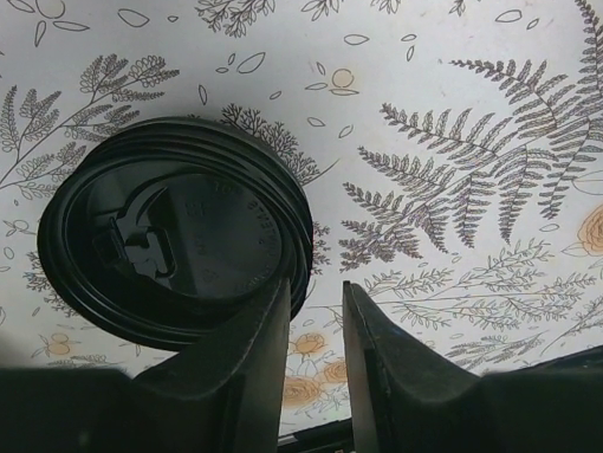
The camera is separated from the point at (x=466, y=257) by 228 millimetres.
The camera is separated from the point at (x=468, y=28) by 154 millimetres.
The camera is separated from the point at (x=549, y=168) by 194 millimetres.
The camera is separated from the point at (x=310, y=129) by 177 millimetres.
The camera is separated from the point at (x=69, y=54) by 155 millimetres.
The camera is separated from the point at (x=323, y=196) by 199 millimetres.
